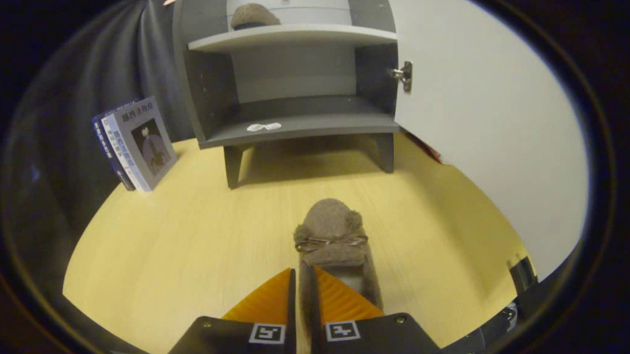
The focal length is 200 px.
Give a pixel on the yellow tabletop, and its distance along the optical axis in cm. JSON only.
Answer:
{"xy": [174, 258], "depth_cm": 22.3}

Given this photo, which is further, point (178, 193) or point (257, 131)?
point (178, 193)

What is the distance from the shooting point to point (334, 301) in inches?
3.48

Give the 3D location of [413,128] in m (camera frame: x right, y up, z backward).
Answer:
(0.153, 0.089, -0.279)

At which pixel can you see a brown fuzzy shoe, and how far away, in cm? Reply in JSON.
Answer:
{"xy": [333, 234], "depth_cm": 18.7}

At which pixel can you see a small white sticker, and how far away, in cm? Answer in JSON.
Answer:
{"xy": [260, 126], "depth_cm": 32.2}

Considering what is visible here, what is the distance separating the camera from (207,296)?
17.7 cm

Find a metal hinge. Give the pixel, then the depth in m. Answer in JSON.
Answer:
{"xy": [405, 75], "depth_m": 0.251}

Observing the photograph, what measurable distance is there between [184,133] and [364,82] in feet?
2.47

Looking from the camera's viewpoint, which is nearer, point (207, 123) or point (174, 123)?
point (207, 123)

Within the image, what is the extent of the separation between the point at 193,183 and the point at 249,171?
138 mm

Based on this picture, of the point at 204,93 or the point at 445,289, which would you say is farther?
the point at 204,93

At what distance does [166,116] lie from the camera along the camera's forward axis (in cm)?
66.9

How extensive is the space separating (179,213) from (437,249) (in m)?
0.44

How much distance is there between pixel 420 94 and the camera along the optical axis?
23.3cm

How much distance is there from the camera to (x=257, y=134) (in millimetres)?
293

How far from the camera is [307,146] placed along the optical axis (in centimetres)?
52.1

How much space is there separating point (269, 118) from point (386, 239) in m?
0.31

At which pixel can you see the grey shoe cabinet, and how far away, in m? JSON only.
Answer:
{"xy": [296, 125], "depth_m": 0.319}

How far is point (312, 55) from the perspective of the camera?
0.46 meters

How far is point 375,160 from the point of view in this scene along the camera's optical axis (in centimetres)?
44.8

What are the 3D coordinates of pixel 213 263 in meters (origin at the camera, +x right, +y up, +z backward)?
(-0.137, -0.134, -0.223)
